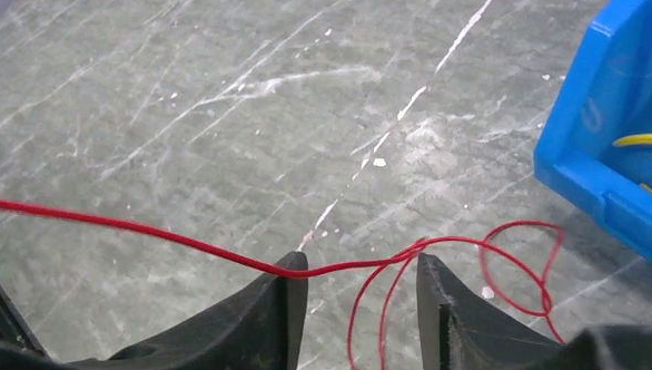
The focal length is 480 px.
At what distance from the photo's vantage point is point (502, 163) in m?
0.291

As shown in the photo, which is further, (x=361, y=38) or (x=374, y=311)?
(x=361, y=38)

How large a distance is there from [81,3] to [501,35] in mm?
444

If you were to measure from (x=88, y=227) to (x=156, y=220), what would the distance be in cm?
6.8

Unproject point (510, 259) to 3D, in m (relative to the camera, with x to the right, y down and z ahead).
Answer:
(0.106, 0.043, 0.267)

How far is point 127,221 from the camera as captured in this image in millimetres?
396

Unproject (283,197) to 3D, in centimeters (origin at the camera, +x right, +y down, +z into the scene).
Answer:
(-2.9, 0.9, 34.6)

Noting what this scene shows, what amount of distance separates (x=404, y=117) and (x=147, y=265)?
0.217 m

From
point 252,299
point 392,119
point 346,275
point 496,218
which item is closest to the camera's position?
point 252,299

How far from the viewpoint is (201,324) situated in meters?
0.095

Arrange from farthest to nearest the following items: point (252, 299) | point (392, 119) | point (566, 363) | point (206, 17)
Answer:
point (206, 17) → point (392, 119) → point (252, 299) → point (566, 363)

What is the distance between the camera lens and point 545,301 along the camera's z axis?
0.250m

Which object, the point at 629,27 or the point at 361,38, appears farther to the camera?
the point at 361,38

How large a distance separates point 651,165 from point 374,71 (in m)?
0.195

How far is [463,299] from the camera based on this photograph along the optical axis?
101 millimetres

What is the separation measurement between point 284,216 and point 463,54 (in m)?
0.169

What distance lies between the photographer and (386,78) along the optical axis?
0.352 m

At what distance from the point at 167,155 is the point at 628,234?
336mm

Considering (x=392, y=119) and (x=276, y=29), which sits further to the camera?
(x=276, y=29)

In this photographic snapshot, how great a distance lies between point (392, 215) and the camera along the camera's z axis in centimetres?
30.7

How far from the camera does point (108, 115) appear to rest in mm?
457

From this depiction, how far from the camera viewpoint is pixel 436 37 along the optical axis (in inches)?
13.73

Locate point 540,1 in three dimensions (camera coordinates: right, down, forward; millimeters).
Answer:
(149, -128, 326)
